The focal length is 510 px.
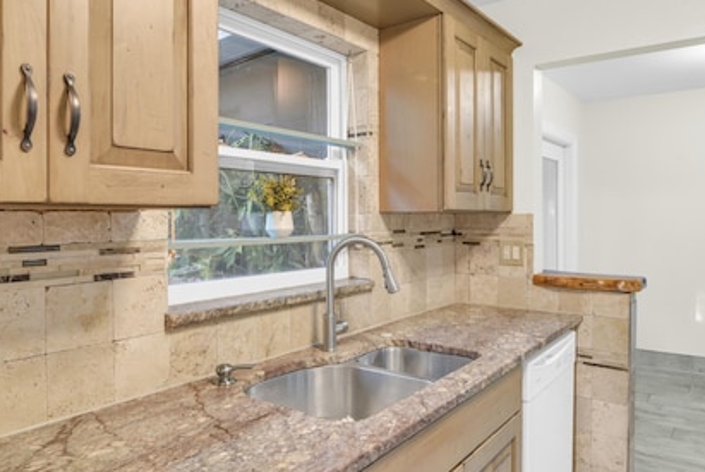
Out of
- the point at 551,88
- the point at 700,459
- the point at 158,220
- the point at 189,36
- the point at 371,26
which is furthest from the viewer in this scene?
the point at 551,88

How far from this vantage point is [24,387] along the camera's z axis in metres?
1.15

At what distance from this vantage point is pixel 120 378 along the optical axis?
1.32m

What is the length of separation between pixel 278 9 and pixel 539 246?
175 centimetres

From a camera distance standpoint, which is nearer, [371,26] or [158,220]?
[158,220]

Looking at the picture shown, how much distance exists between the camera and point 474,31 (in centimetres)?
221

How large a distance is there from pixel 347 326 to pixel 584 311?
46.0 inches

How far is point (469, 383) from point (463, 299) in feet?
4.43

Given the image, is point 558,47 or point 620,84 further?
point 620,84

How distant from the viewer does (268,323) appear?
5.57 feet

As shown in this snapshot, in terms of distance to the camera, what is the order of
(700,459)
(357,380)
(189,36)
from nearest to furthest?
1. (189,36)
2. (357,380)
3. (700,459)

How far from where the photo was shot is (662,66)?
3499mm

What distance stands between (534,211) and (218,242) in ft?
5.45

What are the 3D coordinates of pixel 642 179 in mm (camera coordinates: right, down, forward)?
(2585, -507, 4434)

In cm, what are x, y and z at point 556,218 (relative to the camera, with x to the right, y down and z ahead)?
(181, -16, 446)

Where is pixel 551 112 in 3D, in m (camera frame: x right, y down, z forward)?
(1.58, -0.98, 3.94)

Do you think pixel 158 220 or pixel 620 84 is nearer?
pixel 158 220

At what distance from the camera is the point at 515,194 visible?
2597 mm

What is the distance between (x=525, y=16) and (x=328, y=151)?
4.24 ft

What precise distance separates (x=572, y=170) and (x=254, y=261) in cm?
357

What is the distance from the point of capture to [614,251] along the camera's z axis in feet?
15.1

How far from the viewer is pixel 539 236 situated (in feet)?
8.66

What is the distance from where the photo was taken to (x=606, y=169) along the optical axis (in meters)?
4.61
